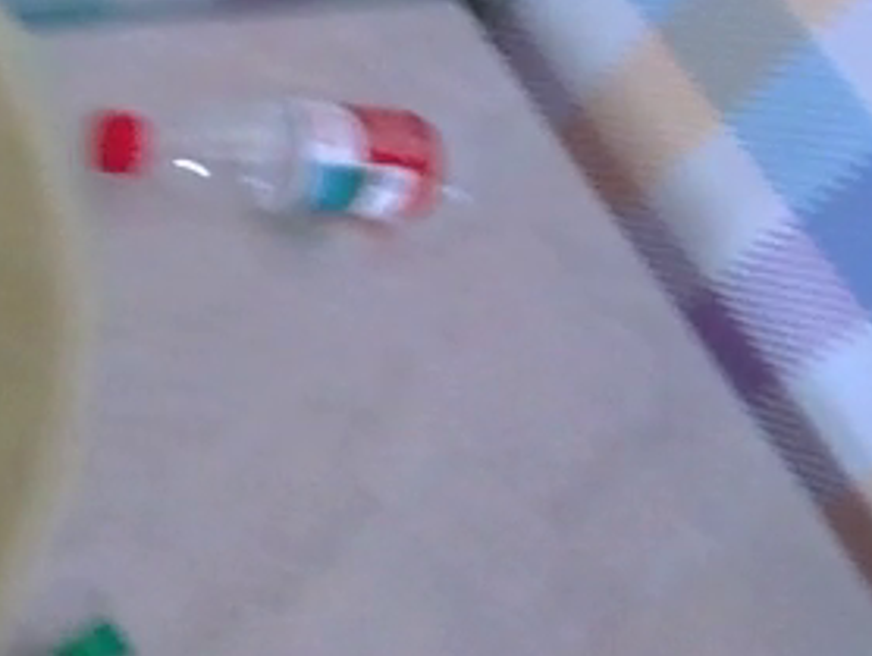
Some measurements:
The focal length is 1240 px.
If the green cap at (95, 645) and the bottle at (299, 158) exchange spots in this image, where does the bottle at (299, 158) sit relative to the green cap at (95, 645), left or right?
Left
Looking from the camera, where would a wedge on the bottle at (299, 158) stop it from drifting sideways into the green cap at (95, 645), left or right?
Left
